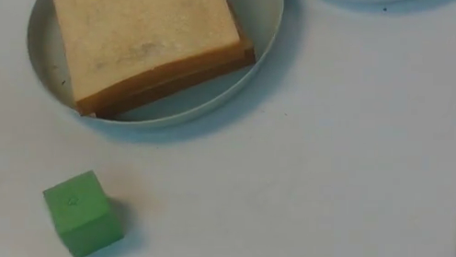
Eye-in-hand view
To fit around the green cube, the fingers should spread 3.6 cm.
